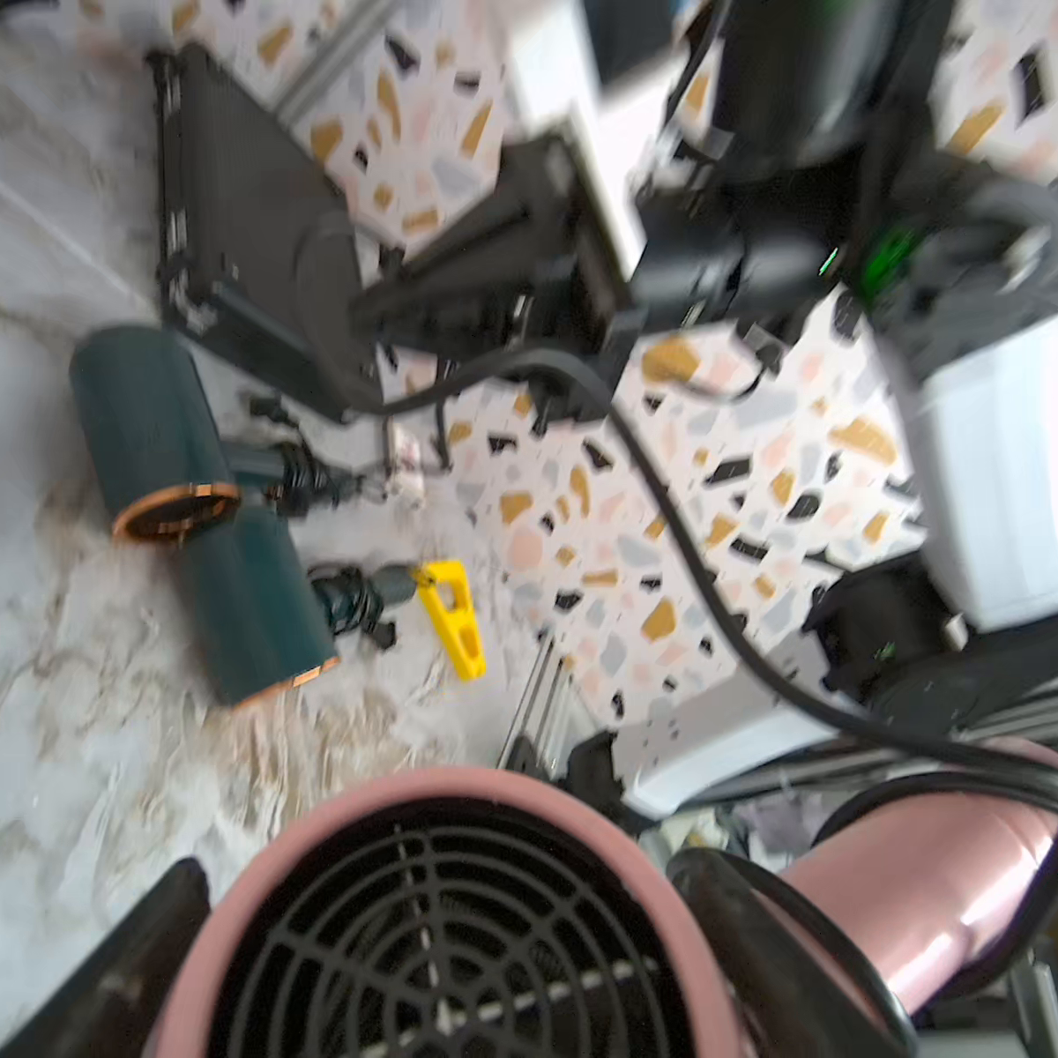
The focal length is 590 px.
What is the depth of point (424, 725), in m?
0.556
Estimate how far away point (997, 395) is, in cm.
26.1
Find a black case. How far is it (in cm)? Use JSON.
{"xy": [242, 189], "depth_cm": 50.6}
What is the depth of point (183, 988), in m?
0.066
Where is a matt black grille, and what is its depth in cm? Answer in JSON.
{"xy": [449, 935], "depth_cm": 7.4}
